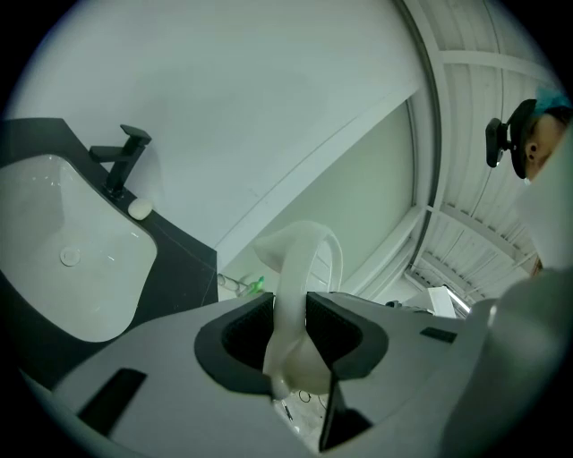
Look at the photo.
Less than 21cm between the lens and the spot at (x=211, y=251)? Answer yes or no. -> no
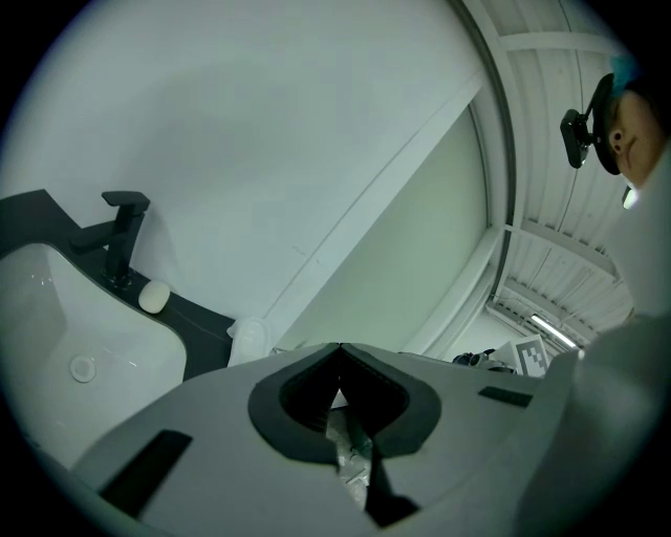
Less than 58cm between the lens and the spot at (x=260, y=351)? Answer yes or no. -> yes
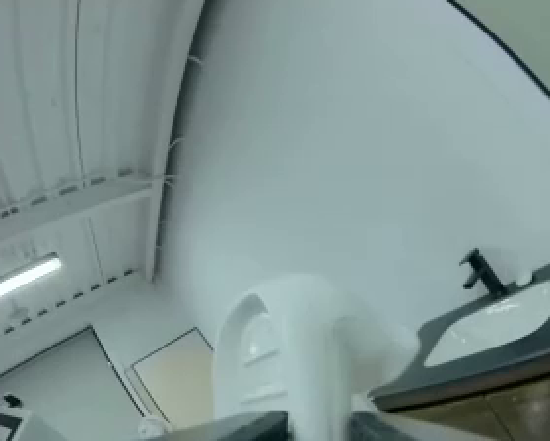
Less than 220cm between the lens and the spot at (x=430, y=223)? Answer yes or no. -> yes
